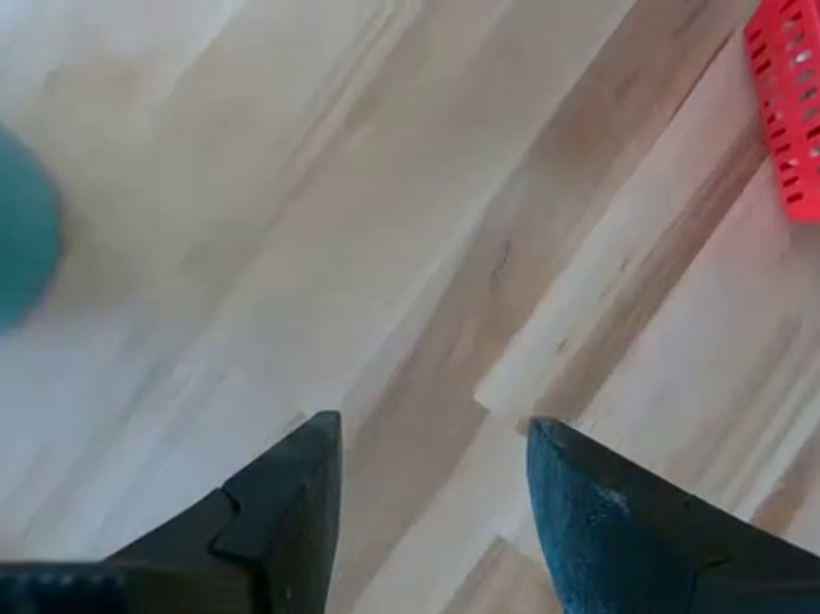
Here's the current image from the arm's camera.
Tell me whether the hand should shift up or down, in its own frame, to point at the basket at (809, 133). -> up
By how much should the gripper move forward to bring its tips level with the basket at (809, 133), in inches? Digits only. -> 6
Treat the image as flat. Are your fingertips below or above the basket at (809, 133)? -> below
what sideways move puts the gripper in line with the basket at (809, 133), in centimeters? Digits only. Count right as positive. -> 15
